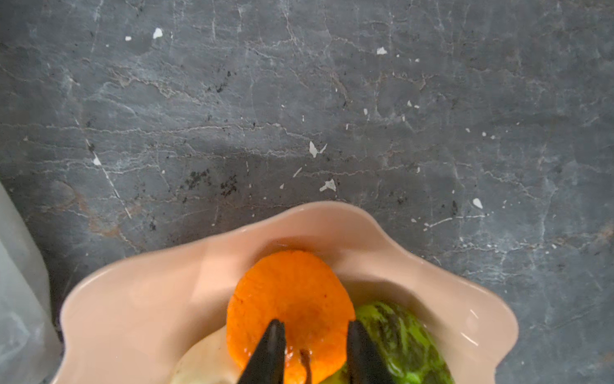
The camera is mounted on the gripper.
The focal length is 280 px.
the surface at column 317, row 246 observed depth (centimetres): 14
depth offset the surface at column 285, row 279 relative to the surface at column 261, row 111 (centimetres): -5
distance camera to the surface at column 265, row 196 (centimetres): 18
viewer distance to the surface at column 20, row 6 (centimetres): 15
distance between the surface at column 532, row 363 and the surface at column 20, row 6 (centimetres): 41
